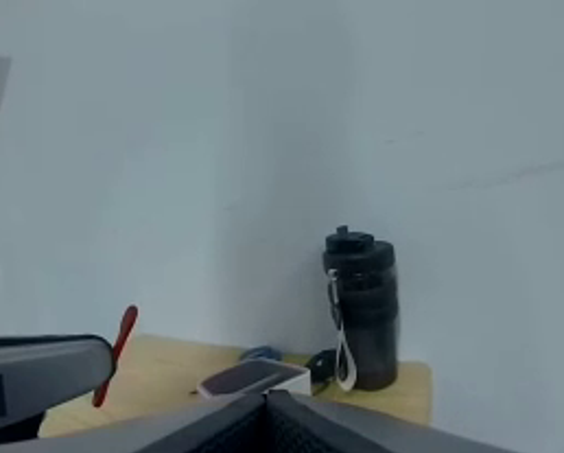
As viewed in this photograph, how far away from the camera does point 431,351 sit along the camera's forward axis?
1.361 feet

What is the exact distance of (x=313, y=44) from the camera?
1.378ft

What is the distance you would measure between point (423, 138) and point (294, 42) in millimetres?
223

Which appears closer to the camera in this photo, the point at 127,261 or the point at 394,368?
the point at 394,368

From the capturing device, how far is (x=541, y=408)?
0.35m

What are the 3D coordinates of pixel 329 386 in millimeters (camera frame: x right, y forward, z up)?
(64, 413, -212)

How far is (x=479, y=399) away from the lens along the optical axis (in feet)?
1.29

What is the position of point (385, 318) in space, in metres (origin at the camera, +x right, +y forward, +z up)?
(0.122, 0.371, -0.107)

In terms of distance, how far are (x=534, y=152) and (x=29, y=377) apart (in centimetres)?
47.9

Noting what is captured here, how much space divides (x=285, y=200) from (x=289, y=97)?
0.483 feet

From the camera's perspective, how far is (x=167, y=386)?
46.9 centimetres

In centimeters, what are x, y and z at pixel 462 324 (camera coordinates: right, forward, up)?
(23.5, 39.3, -12.7)

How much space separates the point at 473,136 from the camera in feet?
1.17

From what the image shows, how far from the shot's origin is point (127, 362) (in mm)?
561

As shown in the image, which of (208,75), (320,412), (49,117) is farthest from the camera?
(49,117)

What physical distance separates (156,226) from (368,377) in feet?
1.49

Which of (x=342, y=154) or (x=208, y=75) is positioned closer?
(x=342, y=154)

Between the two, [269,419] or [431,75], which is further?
[431,75]

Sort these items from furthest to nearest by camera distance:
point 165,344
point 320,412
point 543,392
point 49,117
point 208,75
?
point 49,117 > point 165,344 > point 208,75 > point 543,392 > point 320,412

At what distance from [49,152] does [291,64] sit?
71.6cm

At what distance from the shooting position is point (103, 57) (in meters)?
0.61

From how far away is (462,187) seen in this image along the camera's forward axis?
370 mm

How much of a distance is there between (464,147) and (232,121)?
33.0cm
